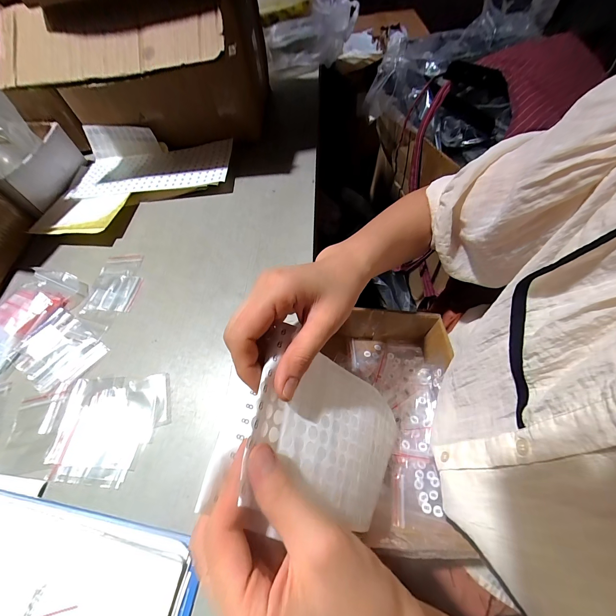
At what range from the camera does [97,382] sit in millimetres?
282

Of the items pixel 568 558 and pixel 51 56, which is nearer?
pixel 568 558

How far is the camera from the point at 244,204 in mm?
408

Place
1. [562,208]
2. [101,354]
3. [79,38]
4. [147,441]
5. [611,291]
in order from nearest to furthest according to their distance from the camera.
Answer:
[611,291] < [562,208] < [147,441] < [101,354] < [79,38]

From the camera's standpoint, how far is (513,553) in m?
0.21

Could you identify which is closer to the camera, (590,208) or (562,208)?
(590,208)

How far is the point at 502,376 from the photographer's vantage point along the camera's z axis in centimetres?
24.5

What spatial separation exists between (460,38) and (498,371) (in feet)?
2.58

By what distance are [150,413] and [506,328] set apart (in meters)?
0.33

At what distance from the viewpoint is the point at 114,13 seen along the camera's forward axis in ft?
1.06

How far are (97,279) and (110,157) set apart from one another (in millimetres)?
273

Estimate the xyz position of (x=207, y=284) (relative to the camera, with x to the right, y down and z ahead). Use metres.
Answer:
(-0.124, -0.029, 0.344)

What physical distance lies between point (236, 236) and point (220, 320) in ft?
0.42

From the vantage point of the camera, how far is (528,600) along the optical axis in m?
0.19

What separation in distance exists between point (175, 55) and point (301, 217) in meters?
0.23

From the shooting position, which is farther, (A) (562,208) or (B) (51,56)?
(B) (51,56)

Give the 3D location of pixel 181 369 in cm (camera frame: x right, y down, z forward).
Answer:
(-12.9, 6.3, 28.4)

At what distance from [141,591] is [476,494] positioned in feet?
0.91

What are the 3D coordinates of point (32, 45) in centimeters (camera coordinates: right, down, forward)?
(-32.4, -31.0, 32.8)

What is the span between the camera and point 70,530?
215mm

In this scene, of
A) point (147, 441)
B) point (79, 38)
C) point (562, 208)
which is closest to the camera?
point (562, 208)

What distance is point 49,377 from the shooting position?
0.942 ft

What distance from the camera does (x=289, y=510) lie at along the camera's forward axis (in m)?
0.15
